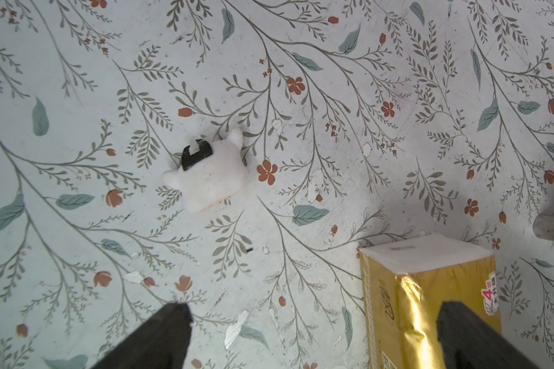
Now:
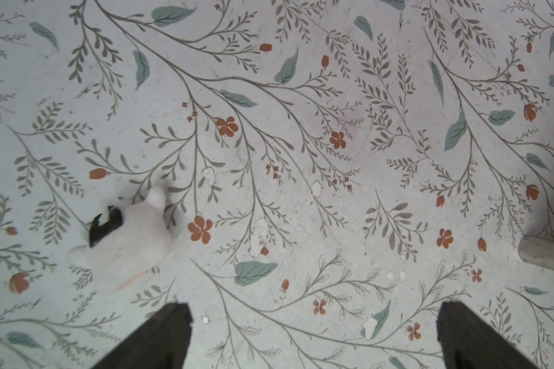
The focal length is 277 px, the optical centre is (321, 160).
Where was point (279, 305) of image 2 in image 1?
[328, 246]
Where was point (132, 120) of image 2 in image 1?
[217, 69]
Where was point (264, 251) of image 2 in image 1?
[319, 198]
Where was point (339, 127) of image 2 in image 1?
[390, 98]
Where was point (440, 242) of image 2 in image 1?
[467, 210]
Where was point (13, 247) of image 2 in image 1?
[111, 166]
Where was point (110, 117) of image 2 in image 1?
[199, 64]
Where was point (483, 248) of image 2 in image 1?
[503, 221]
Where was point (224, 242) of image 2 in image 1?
[286, 185]
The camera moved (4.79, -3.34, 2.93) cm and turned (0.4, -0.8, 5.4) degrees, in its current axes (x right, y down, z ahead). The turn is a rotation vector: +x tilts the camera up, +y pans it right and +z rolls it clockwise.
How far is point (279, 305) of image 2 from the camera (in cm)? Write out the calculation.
Match in image 1: (328, 246)
Lens distortion: small, but non-square pixels can throw off triangulation
Depth ≈ 21.2 cm
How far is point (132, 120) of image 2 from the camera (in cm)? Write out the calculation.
Match in image 1: (217, 69)
Lens distortion: small
With the camera's turn undone = (217, 69) rotated by (-0.4, 0.8, -5.4) degrees = (214, 82)
Parallax in x = 214 - 132 = 82 px
Pixels from centre = 214 - 321 = -107 px
Depth = (focal length × move right - pixels from centre × move ahead) / parallax = (277 × 4.79 - (-107) × 2.93) / 82 = (1326.83 - (-313.51)) / 82 = 1640.34 / 82 = 20.0 cm
